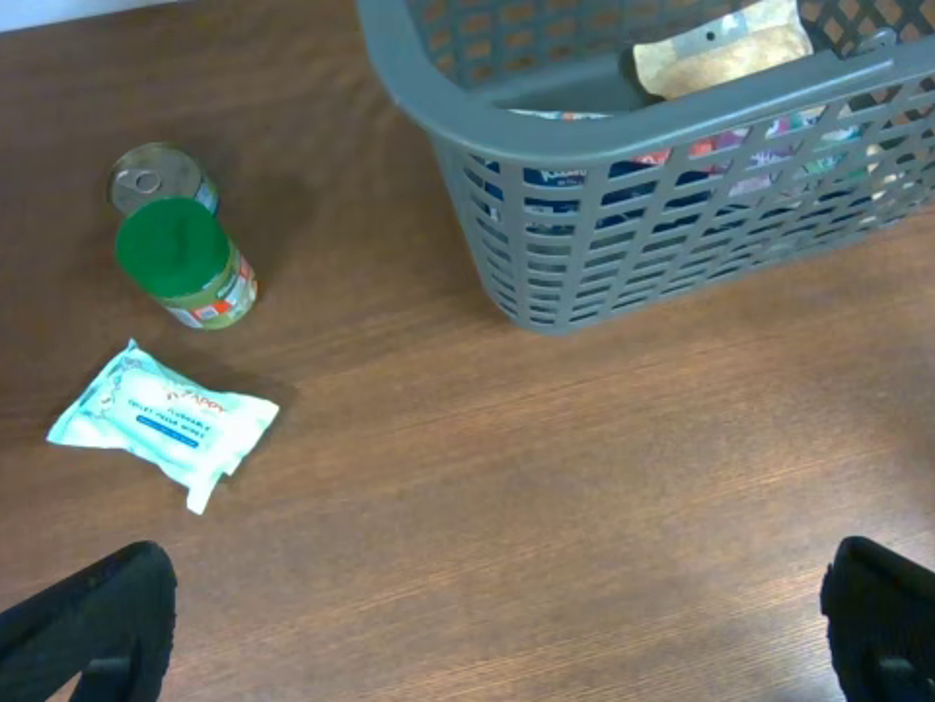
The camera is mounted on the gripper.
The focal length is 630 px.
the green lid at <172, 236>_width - 6.4 cm
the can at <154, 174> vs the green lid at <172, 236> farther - The can
